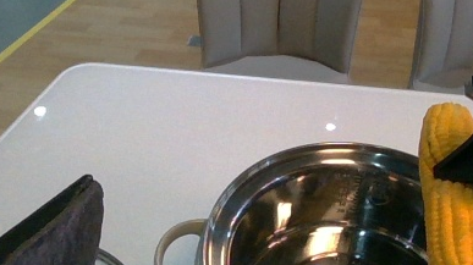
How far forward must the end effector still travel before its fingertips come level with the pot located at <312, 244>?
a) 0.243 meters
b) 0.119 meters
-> a
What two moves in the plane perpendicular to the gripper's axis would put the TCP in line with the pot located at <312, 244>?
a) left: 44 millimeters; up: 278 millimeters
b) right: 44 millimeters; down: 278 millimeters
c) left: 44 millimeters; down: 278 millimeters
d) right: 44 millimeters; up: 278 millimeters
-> b
